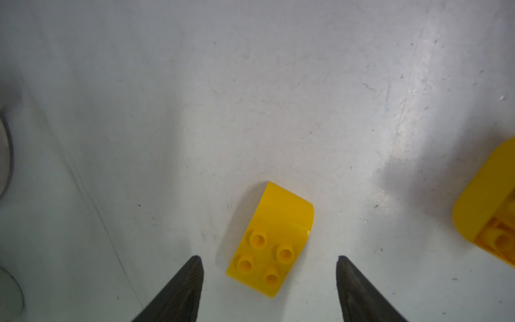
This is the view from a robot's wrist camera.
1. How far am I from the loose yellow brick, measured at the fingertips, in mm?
11 mm.
